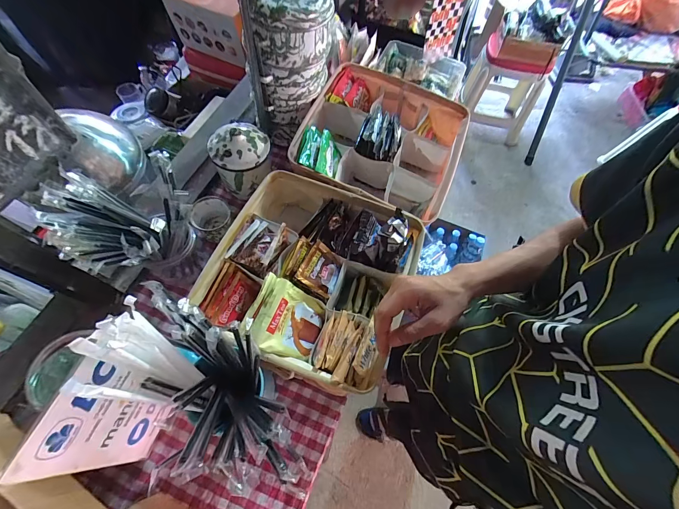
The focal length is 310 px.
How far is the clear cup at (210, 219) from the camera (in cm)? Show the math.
Endpoints: (219, 198), (200, 237)
Actual size ≈ 7.9 cm
Apparent size = √((219 − 200)² + (237 − 198)²) = 43 px
Depth = focal length × actual size ÷ apparent size = 310 × 7.9 ÷ 43 = 57.0 cm
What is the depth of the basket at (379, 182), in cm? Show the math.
Endpoints: (309, 110), (456, 169)
Actual size ≈ 32.0 cm
Apparent size = √((456 − 309)² + (169 − 110)²) = 158 px
Depth = focal length × actual size ÷ apparent size = 310 × 32.0 ÷ 158 = 62.8 cm
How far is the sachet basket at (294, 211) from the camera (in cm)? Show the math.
Endpoints: (194, 282), (381, 371)
Actual size ≈ 33.1 cm
Apparent size = √((381 − 194)² + (371 − 282)²) = 207 px
Depth = focal length × actual size ÷ apparent size = 310 × 33.1 ÷ 207 = 49.6 cm
